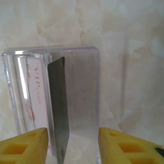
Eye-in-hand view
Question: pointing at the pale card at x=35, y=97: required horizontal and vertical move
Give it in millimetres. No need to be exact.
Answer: 33 left, then 10 up

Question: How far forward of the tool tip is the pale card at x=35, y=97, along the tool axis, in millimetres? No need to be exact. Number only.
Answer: 31

